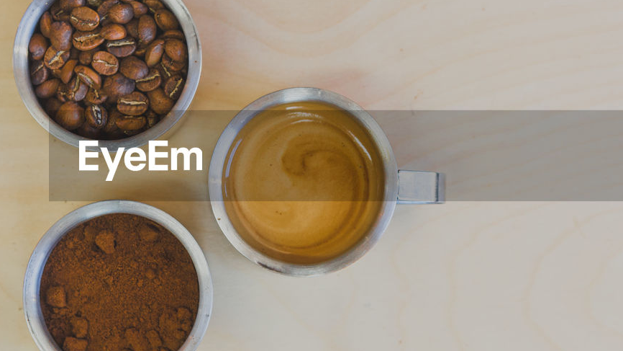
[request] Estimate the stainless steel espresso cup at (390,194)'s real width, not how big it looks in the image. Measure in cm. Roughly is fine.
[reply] About 6 centimeters.
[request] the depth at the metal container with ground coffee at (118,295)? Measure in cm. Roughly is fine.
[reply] That's 31 centimeters.
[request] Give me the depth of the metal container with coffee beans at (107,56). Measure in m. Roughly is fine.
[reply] I'd say 0.31 meters.
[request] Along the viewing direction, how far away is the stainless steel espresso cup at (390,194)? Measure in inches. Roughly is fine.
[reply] Depth: 12 inches.
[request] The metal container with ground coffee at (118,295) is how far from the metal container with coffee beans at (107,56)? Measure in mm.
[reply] Around 82 millimeters, point to point.
